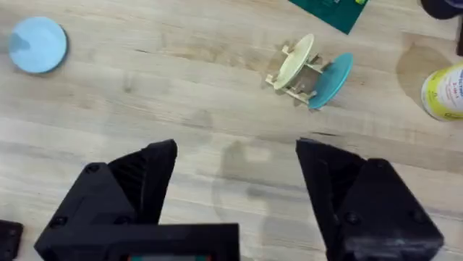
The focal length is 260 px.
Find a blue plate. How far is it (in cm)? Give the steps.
Position in the image: (38, 44)
Edge pixels: (38, 17), (38, 73)
Size in the image = 73 − 17 = 56 px
True size ≈ 11.8 cm
Distance = focal length × true size ÷ size in the image = 260 × 11.8 ÷ 56 = 54.8 cm
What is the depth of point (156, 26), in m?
0.546
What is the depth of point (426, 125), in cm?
53.6
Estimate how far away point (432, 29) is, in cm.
55.2
